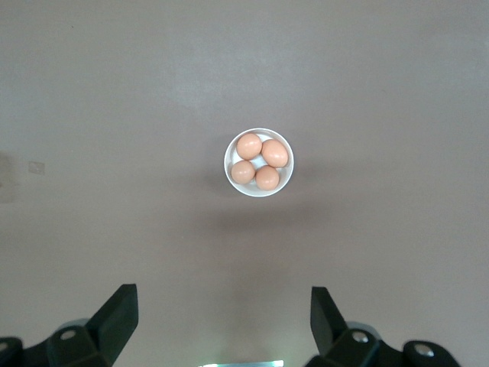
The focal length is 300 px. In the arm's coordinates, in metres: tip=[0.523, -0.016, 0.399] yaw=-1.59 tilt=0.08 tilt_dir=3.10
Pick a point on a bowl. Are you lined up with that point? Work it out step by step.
Bowl: at (248, 189)
Where the gripper would land: (238, 179)
Gap right in the image ≈ 0.017 m
Gap up in the image ≈ -0.021 m
Image right, in the arm's axes = (cos(yaw), sin(yaw)) = (cos(-1.59), sin(-1.59)) = (-0.019, -1.000)
Image up, in the arm's axes = (-sin(yaw), cos(yaw)) = (1.000, -0.019)
Move = gap right × image right + gap up × image up = 0.017 × (-0.019, -1.000) + (-0.021) × (1.000, -0.019) = (-0.021, -0.017) m
Target = tip + move = (0.523, -0.016) + (-0.021, -0.017) = (0.502, -0.033) m
Distance to move = √((-0.021)² + (-0.017)²) = 0.027 m
Lined up (within 0.02 m)? 0.027 ≥ 0.02, so no
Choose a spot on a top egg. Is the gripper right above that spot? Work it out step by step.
Top egg: at (273, 152)
Where the gripper would land: (238, 179)
Gap right in the image ≈ 0.061 m
Gap up in the image ≈ 0.044 m
Image right, in the arm's axes = (cos(yaw), sin(yaw)) = (cos(-1.59), sin(-1.59)) = (-0.019, -1.000)
Image up, in the arm's axes = (-sin(yaw), cos(yaw)) = (1.000, -0.019)
Move = gap right × image right + gap up × image up = 0.061 × (-0.019, -1.000) + 0.044 × (1.000, -0.019) = (0.043, -0.062) m
Target = tip + move = (0.523, -0.016) + (0.043, -0.062) = (0.566, -0.078) m
Distance to move = √(0.043² + (-0.062)²) = 0.075 m
Lined up (within 0.02 m)? 0.075 ≥ 0.02, so no
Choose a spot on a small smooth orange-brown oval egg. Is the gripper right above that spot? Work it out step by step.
Small smooth orange-brown oval egg: at (248, 147)
Where the gripper would land: (238, 179)
Gap right in the image ≈ 0.018 m
Gap up in the image ≈ 0.054 m
Image right, in the arm's axes = (cos(yaw), sin(yaw)) = (cos(-1.59), sin(-1.59)) = (-0.019, -1.000)
Image up, in the arm's axes = (-sin(yaw), cos(yaw)) = (1.000, -0.019)
Move = gap right × image right + gap up × image up = 0.018 × (-0.019, -1.000) + 0.054 × (1.000, -0.019) = (0.054, -0.019) m
Target = tip + move = (0.523, -0.016) + (0.054, -0.019) = (0.577, -0.035) m
Distance to move = √(0.054² + (-0.019)²) = 0.057 m
Lined up (within 0.02 m)? 0.057 ≥ 0.02, so no
